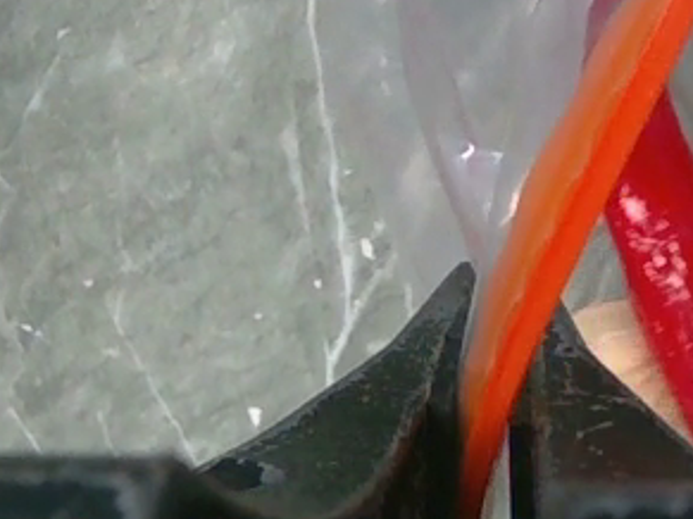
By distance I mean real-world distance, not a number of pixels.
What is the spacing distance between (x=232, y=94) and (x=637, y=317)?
15.0 centimetres

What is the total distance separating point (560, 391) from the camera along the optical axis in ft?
0.31

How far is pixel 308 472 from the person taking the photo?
0.262 feet

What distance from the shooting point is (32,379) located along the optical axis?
37.6cm

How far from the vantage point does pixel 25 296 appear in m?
0.37

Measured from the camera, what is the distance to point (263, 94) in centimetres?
34.4

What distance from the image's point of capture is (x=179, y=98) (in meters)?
0.35

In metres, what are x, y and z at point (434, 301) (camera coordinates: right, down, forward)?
(0.011, 0.005, 0.126)

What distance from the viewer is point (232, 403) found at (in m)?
0.36

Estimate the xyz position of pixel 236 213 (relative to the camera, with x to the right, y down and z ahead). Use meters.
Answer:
(-0.034, -0.016, 0.351)

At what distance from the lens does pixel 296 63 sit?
340mm

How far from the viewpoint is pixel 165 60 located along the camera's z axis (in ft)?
1.16

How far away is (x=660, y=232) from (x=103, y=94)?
0.19m

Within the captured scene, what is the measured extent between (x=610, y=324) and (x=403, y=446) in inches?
9.27

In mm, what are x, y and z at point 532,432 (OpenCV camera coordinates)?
(16, 14, 86)
